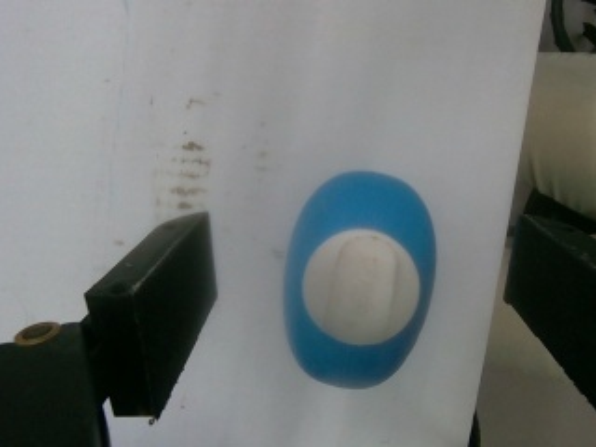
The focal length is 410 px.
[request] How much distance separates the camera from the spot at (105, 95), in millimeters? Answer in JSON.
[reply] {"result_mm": 316}
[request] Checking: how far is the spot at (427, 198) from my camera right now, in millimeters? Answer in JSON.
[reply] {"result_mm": 287}
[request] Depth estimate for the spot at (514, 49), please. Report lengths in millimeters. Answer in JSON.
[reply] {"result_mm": 274}
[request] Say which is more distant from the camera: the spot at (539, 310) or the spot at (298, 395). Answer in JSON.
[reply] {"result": "spot at (298, 395)"}
